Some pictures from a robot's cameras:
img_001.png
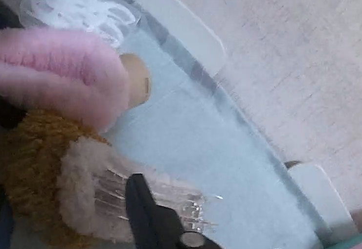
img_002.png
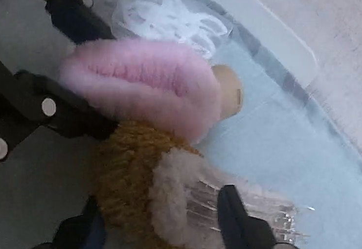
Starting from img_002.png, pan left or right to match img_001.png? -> right
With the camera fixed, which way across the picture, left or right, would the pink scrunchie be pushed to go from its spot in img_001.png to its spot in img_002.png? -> right
